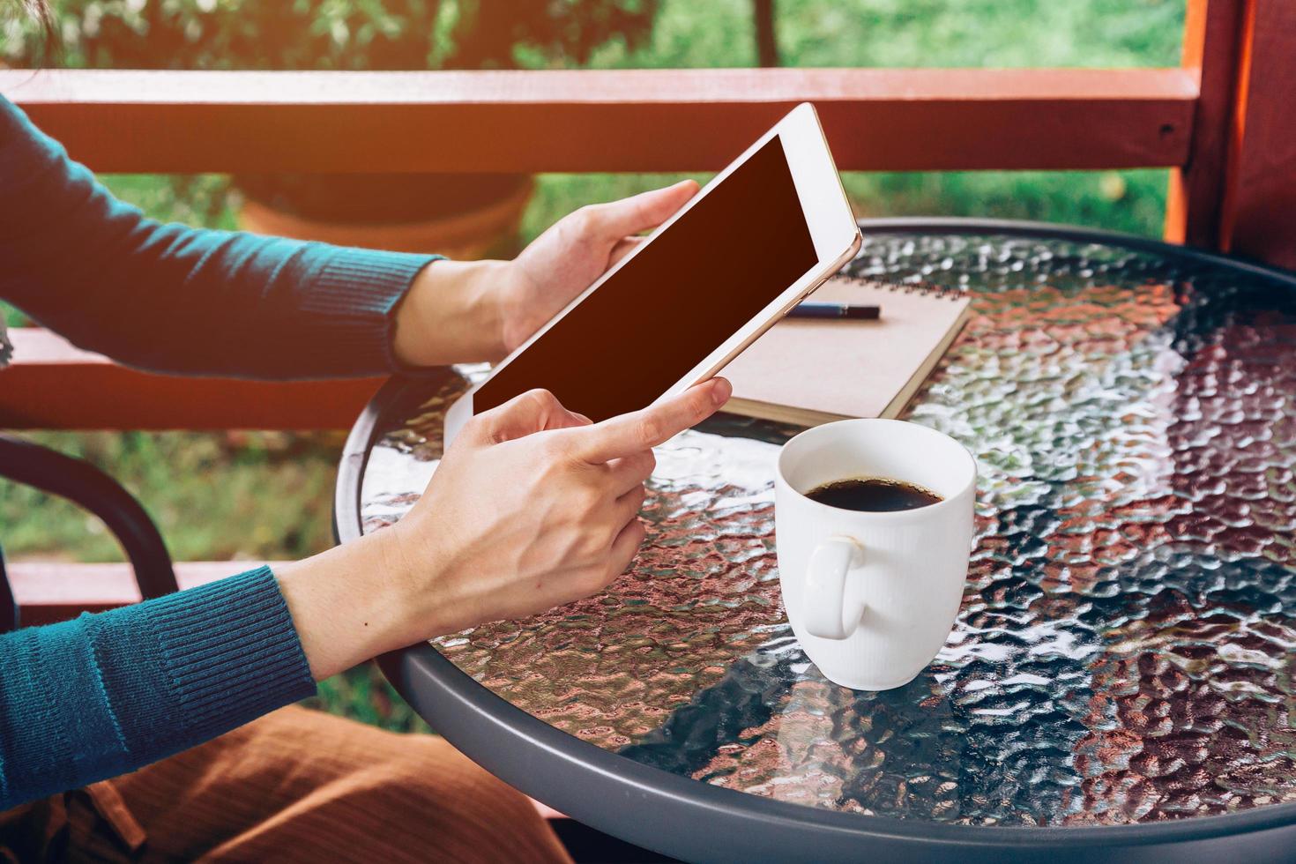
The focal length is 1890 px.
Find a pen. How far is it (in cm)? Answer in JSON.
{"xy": [835, 311], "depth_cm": 92.8}
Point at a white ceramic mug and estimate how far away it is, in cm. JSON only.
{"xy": [873, 554], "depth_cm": 66.4}
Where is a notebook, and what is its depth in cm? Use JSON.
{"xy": [848, 356], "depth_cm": 89.1}
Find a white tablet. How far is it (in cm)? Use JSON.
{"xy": [691, 285], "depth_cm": 80.3}
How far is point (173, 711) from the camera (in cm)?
71.8
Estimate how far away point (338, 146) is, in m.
1.133
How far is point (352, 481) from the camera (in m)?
0.836
